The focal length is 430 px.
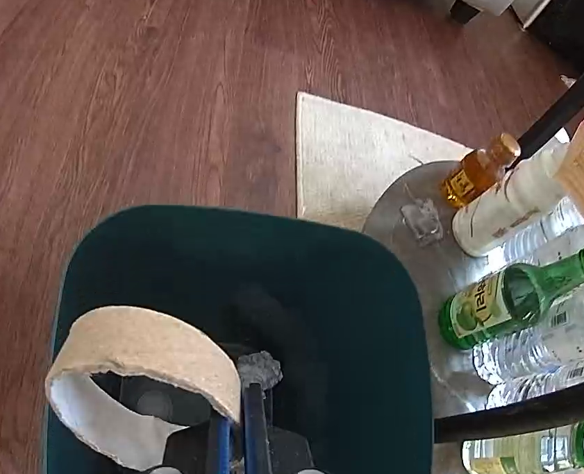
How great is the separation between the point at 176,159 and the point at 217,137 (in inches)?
3.02

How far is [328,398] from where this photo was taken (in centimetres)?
36.9

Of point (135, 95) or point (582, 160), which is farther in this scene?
point (135, 95)

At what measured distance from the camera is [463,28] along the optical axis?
44.19 inches

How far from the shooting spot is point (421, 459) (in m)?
0.234

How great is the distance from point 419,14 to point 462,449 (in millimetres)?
1090

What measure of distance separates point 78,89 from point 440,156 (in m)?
0.656

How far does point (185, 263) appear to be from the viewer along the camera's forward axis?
30.5cm

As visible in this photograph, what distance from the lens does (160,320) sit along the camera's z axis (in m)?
0.104

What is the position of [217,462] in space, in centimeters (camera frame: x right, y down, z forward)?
(-1.5, 4.8, 8.1)

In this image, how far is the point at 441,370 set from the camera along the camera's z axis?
0.434 m

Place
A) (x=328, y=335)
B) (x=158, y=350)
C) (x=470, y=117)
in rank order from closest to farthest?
(x=158, y=350) → (x=328, y=335) → (x=470, y=117)

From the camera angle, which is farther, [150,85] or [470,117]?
[470,117]

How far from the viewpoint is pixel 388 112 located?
0.791 metres

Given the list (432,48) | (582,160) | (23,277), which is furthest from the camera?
(432,48)

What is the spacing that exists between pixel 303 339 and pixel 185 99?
0.440 m

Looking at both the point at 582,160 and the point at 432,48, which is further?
the point at 432,48

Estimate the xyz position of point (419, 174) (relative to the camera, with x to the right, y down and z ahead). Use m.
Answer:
(0.168, -0.084, 0.544)

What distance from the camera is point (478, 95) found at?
0.955m

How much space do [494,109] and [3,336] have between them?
1102mm

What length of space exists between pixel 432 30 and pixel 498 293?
926mm

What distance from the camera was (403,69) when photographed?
0.883 meters

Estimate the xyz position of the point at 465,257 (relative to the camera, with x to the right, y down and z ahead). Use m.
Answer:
(0.221, 0.021, 0.511)
